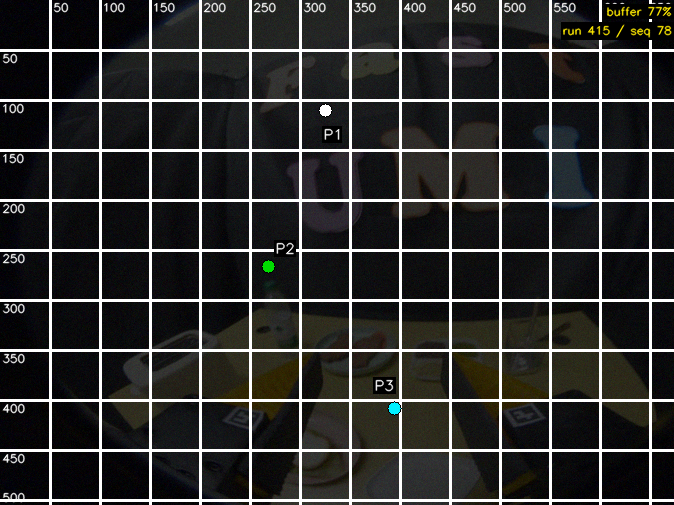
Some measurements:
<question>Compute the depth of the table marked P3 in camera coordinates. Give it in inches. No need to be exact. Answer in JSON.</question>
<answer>{"value_in": 14}</answer>
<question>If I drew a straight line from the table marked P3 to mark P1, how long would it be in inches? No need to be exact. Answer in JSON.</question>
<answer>{"value_in": 38}</answer>
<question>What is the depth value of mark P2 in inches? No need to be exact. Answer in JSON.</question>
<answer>{"value_in": 37}</answer>
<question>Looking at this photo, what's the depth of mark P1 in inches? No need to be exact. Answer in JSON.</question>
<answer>{"value_in": 28}</answer>
